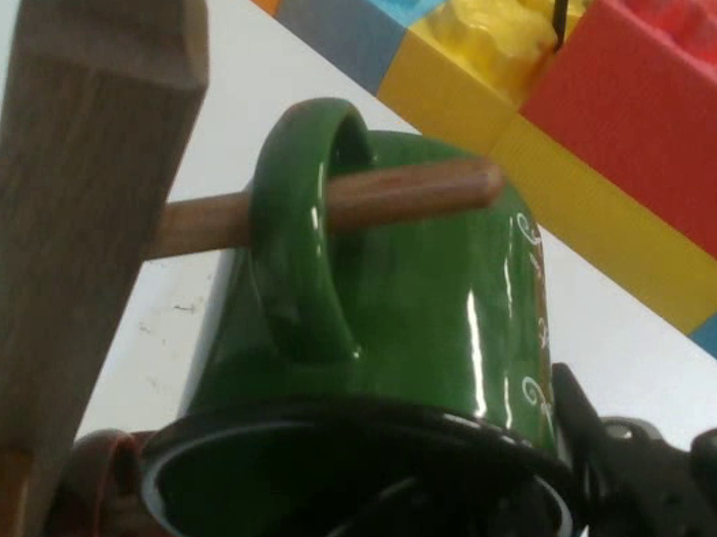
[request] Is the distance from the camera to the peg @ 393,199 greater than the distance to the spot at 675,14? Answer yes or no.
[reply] No.
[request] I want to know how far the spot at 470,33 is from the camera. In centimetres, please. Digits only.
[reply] 87.5
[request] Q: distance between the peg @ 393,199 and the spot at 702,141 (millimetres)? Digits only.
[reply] 743
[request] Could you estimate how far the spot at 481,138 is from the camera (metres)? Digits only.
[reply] 0.909
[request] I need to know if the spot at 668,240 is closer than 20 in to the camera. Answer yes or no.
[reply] No.
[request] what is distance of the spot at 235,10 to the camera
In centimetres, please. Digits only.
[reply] 62.9
